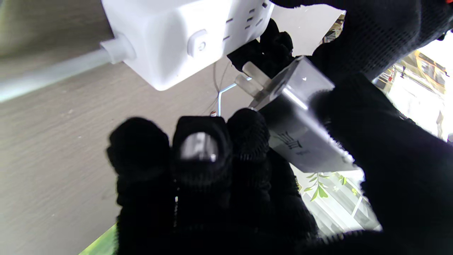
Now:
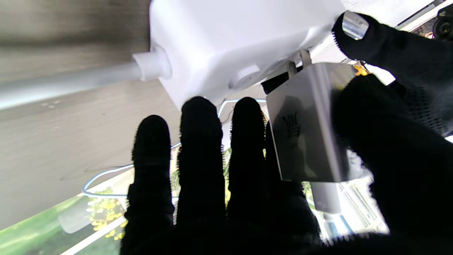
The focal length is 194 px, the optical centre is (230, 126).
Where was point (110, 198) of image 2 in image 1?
hidden
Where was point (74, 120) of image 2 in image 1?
[91, 129]
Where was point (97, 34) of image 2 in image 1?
[77, 43]
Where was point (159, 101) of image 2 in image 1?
[155, 99]
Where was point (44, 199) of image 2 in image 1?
[99, 219]
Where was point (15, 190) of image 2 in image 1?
[71, 207]
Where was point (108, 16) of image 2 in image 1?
[78, 26]
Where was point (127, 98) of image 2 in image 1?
[126, 101]
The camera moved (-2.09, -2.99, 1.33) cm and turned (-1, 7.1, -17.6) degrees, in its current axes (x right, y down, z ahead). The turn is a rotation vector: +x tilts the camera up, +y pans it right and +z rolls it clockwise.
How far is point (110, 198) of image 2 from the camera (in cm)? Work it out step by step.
Match in image 1: hidden, so can't triangulate
Depth ≈ 38.1 cm
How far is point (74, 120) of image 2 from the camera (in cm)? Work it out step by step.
Match in image 1: (91, 129)
Lens distortion: small
With the camera's turn undone = (91, 129) rotated by (1, -7.1, 17.6) degrees = (58, 75)
Parallax in y = 75 − 120 = -45 px
Pixels from centre = 75 − 126 = -51 px
Depth = (focal length × move down − pixels from centre × move ahead) ÷ parallax = (194 × (-2.99) − (-51) × 1.33) ÷ (-45) = (-580.06 − (-67.83)) ÷ (-45) = -512.23 ÷ (-45) = 11.4 cm
